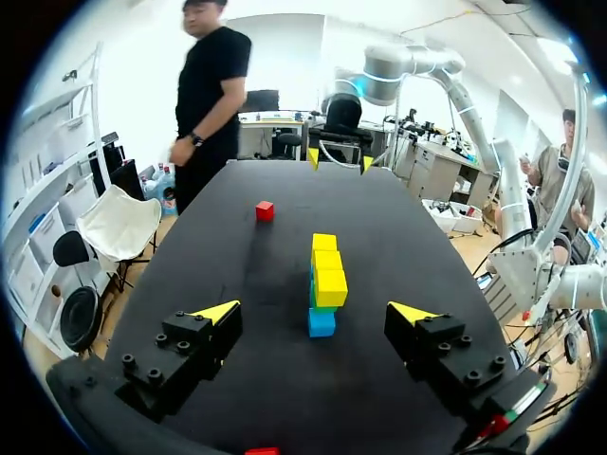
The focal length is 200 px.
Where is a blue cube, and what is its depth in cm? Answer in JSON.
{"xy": [321, 322], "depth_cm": 22.6}
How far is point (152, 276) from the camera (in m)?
0.275
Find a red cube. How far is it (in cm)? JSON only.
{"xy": [264, 209], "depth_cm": 42.0}
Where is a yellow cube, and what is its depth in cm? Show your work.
Location: (329, 282)
Endpoints: (315, 288), (346, 288)
Span in the image = 346 - 315 = 31 px
Real span ≈ 3.3 cm
Depth = focal length × real span / span in the image = 200 × 3.3 / 31 = 21.3 cm
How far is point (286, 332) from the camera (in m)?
0.242
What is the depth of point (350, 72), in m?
0.389
